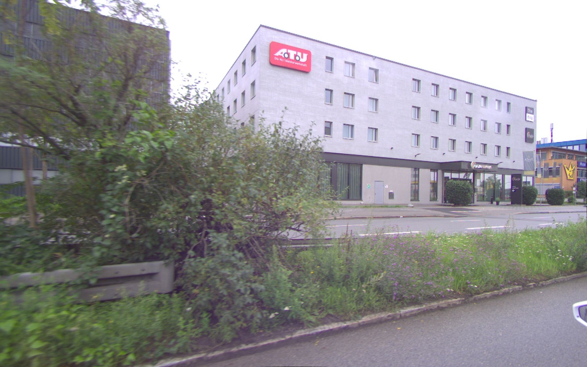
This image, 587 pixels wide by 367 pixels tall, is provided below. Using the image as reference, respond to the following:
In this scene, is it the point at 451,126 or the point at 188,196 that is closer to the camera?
the point at 188,196

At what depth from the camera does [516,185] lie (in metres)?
36.1

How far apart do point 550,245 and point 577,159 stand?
7428cm

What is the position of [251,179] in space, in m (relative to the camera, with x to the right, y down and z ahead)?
(-0.55, -0.08, 3.70)

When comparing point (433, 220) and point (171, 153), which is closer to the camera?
point (171, 153)

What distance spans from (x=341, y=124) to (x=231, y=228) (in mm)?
29238

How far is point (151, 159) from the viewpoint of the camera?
9.14ft

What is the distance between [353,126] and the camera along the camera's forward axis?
31566mm

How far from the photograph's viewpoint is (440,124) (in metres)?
37.5

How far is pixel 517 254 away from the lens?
5.22 meters

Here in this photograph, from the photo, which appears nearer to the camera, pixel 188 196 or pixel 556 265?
pixel 188 196

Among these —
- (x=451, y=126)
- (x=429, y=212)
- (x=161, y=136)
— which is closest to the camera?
(x=161, y=136)

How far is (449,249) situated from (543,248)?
74.3 inches

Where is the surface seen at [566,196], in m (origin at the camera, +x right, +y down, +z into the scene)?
(43.45, 1.65, 48.25)

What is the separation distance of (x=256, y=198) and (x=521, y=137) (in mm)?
54858

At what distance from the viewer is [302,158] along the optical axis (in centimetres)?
460

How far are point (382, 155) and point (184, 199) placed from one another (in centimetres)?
3236

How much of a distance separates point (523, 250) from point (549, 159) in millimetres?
68060

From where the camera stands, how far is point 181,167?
311 cm

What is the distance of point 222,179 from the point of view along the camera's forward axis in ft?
10.8

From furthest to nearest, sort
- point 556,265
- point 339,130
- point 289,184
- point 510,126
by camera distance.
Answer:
point 510,126 → point 339,130 → point 556,265 → point 289,184

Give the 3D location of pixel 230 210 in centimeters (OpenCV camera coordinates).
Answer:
(-67, 25, 309)

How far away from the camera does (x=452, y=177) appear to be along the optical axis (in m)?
32.8
